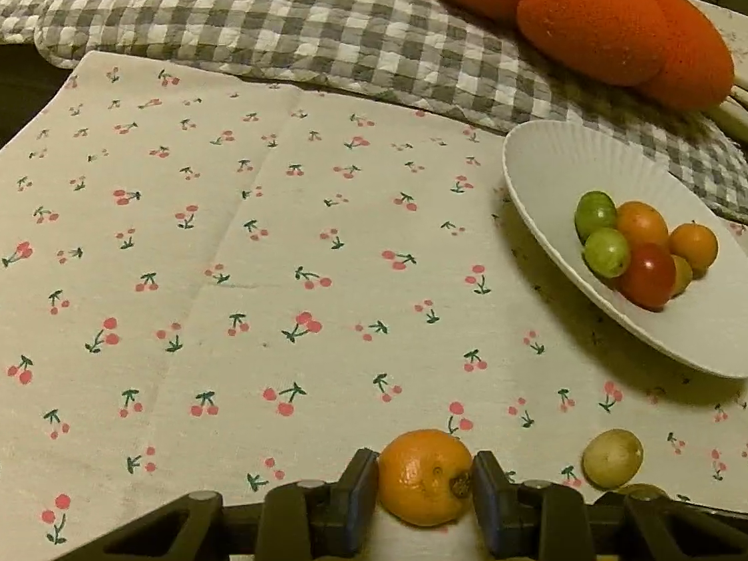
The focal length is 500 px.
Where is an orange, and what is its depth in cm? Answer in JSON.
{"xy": [426, 476], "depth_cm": 15.5}
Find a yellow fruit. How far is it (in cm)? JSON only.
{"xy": [613, 458], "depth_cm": 19.2}
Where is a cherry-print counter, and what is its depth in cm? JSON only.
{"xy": [166, 271], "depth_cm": 20.3}
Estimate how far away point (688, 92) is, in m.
0.35
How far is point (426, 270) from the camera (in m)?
0.25
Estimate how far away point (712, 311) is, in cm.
28.8
